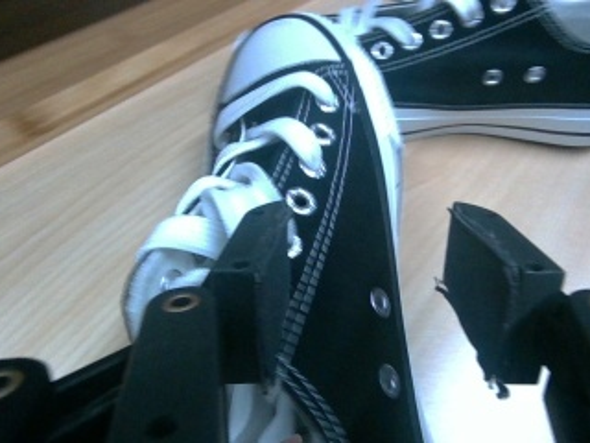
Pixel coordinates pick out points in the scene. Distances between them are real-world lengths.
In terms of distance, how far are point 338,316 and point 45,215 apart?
0.18 m

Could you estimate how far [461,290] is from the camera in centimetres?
9.1

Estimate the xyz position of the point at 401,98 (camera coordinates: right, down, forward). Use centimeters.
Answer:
(6.0, -6.9, 22.1)

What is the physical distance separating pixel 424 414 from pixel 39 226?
20.4 cm

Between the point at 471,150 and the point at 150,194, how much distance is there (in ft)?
0.64

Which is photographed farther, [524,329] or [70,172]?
[70,172]

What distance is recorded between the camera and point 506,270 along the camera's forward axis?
2.81 inches

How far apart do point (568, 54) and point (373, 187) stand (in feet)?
0.53

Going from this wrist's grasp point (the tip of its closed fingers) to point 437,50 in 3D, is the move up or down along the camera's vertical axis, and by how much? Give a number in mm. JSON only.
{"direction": "up", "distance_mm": 98}

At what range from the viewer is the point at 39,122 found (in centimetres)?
23.8

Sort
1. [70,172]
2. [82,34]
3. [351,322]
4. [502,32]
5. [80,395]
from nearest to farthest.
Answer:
[80,395] < [351,322] < [502,32] < [70,172] < [82,34]

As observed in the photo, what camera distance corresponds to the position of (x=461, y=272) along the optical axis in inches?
3.57

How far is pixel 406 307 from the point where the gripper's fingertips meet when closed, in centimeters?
8.7

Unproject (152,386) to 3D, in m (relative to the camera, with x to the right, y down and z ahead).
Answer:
(-0.019, 0.022, 0.055)

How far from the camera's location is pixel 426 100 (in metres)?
0.22

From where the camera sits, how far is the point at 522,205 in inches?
8.71

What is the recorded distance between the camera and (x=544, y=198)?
0.22 metres

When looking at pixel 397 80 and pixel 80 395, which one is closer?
pixel 80 395

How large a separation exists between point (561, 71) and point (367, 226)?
0.17 metres

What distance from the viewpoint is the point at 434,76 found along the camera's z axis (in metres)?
0.21

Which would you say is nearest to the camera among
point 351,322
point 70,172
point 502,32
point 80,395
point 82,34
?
point 80,395

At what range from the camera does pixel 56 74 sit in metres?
0.27

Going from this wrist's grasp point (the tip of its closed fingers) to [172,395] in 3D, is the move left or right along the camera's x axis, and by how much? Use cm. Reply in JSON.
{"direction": "left", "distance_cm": 3.6}

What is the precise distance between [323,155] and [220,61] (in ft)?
0.62

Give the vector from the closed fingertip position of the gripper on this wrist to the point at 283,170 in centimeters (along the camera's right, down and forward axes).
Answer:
(-2.4, -2.5, 2.4)

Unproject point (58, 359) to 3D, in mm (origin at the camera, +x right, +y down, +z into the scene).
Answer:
(-98, 57, 175)
